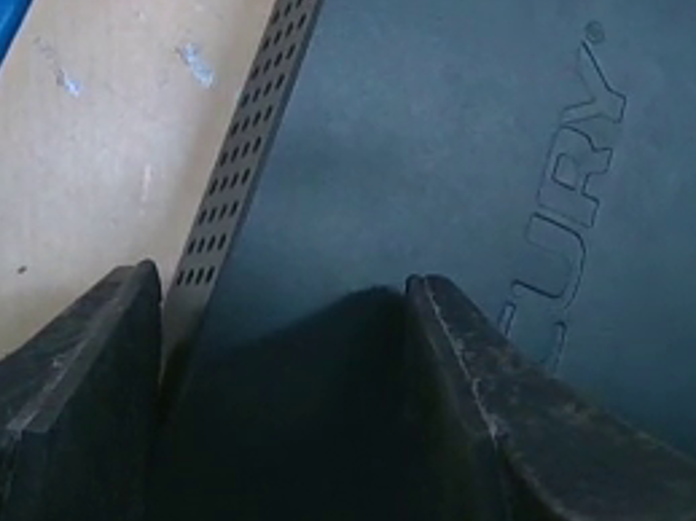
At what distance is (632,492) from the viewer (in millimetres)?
76

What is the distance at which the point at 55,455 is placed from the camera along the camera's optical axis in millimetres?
89

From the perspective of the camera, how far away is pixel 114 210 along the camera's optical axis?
160 millimetres

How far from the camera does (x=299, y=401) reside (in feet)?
0.476

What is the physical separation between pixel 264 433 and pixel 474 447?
2.37 inches

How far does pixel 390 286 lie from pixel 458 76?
0.032 meters

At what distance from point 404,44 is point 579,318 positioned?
5.0 cm

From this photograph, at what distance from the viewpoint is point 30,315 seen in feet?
0.505

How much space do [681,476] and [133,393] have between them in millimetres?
68

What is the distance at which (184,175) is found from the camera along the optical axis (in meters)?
0.164

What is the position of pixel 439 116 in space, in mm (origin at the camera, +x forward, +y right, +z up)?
(153, 13, 21)

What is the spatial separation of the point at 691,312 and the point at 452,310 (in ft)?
0.200

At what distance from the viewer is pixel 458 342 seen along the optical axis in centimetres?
11.4

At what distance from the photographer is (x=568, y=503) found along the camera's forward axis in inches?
2.75

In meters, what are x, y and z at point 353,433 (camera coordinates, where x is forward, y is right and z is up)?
(0.148, 0.001, -0.024)

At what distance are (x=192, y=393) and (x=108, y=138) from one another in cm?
4.4

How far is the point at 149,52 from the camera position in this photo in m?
0.163

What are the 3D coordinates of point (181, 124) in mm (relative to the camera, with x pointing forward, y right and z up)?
(164, -26, 21)
